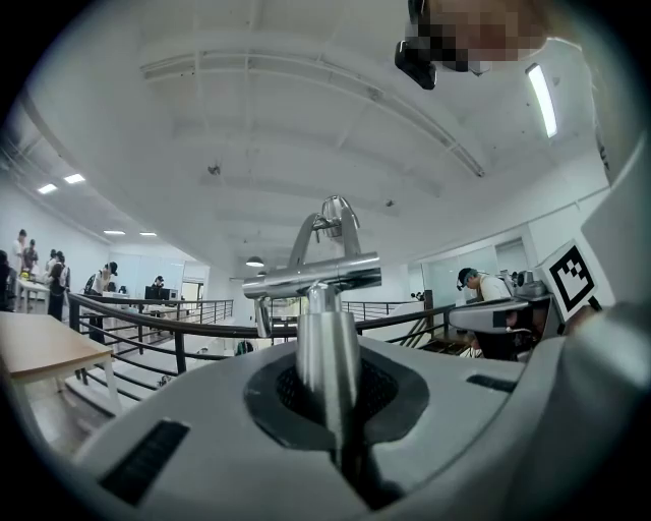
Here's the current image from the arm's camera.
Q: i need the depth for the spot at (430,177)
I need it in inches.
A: 113.5 inches
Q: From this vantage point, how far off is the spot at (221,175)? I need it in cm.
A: 278.3 centimetres
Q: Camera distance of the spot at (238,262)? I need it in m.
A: 7.943 metres
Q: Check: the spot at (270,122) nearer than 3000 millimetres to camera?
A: Yes
